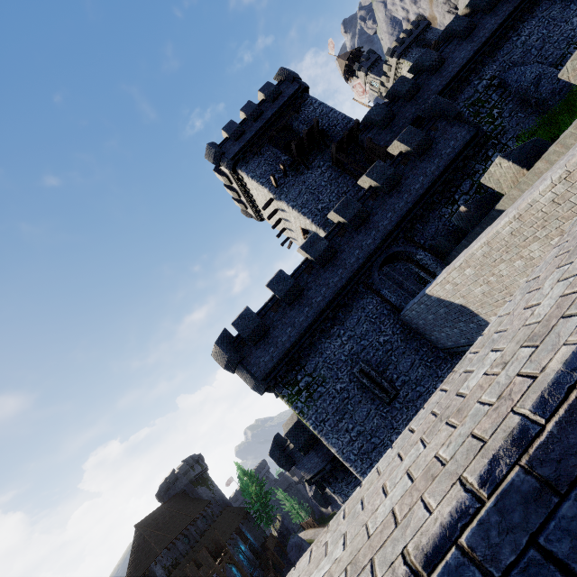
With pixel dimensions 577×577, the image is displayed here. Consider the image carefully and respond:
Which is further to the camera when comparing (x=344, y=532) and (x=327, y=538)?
(x=327, y=538)

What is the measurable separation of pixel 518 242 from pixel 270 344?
12903 mm

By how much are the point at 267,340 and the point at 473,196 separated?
1477cm

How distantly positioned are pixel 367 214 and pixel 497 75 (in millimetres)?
16867

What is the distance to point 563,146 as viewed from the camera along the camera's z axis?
7395mm

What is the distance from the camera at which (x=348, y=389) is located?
51.0 feet

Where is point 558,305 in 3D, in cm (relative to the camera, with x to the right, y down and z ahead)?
(114, 7, 122)

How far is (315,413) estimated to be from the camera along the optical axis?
51.1 feet

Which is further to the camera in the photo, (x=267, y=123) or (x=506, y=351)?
(x=267, y=123)

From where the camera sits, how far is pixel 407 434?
1.64 metres

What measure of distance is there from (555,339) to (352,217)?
16746 millimetres

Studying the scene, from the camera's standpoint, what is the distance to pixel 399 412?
14.8m

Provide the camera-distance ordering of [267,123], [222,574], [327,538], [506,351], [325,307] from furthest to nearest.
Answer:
[222,574]
[267,123]
[325,307]
[327,538]
[506,351]

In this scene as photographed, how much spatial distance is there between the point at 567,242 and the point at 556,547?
5.23 ft

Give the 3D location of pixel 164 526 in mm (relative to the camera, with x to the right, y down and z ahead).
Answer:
(-18718, 36007, 43562)

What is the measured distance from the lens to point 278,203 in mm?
25719

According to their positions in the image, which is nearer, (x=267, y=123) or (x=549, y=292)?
(x=549, y=292)

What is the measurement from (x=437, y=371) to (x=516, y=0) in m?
29.8

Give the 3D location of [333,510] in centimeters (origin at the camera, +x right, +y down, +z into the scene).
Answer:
(937, 4668, 6059)

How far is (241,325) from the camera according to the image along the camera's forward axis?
1652 centimetres

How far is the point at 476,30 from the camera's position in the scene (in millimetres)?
22609

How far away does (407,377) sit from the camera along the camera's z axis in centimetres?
1520

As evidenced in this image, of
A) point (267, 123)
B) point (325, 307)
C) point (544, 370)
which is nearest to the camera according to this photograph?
point (544, 370)
